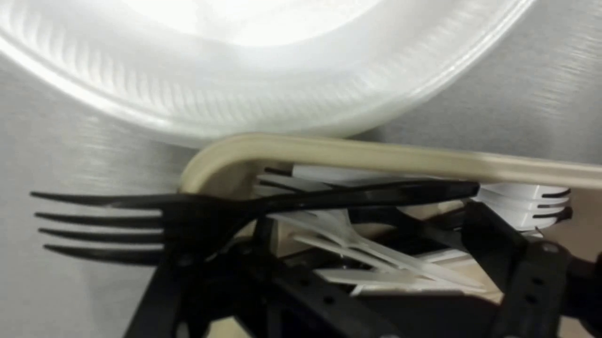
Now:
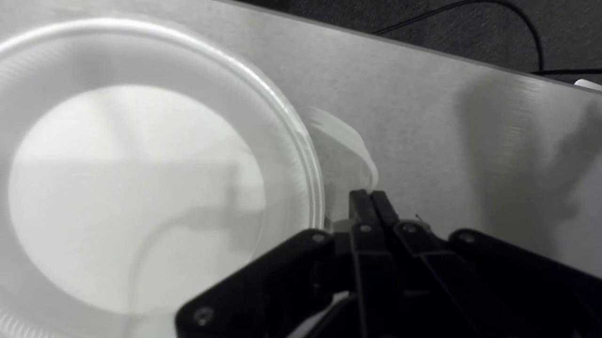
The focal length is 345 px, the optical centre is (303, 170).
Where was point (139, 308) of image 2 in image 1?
[228, 0]
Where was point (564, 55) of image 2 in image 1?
out of view
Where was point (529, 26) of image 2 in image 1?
out of view
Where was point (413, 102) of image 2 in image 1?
out of view
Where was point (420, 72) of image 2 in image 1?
out of view
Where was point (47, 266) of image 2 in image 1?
out of view
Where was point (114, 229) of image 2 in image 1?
out of view
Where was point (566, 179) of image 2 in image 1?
out of view
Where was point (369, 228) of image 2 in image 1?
on the gripper
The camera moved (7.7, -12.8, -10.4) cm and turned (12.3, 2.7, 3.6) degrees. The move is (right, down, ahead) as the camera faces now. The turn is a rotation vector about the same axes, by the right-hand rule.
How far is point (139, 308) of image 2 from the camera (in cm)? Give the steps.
Same point in image 1: (228, 0)
Lens distortion: small
Corrected for the turn = (228, 0) rotated by (-12.3, -2.7, -3.6) degrees = (209, 88)
Disparity in y = 88 - 308 = -220 px
Pixels from centre = 88 - 170 = -82 px
Depth = (focal length × move down - pixels from centre × move ahead) / disparity = (345 × (-12.8) - (-82) × (-10.4)) / (-220) = (-4416 - 852.8) / (-220) = -5268.8 / (-220) = 23.9 cm
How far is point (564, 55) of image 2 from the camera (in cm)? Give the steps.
Same point in image 1: out of view, so can't triangulate
Depth ≈ 112.9 cm
